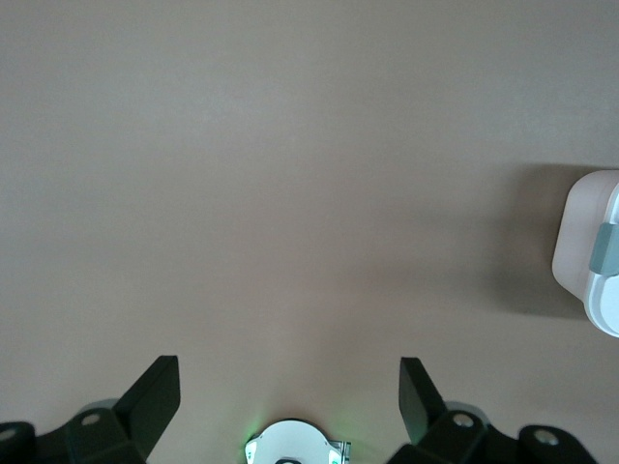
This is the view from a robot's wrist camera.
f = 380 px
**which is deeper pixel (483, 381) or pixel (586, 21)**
pixel (483, 381)

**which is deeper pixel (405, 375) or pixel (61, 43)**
pixel (61, 43)

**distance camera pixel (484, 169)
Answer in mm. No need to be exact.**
600 mm

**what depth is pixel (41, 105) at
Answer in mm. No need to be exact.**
618 mm

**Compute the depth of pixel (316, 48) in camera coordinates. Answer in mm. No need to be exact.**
575 mm

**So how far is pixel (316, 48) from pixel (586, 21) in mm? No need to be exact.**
396 mm

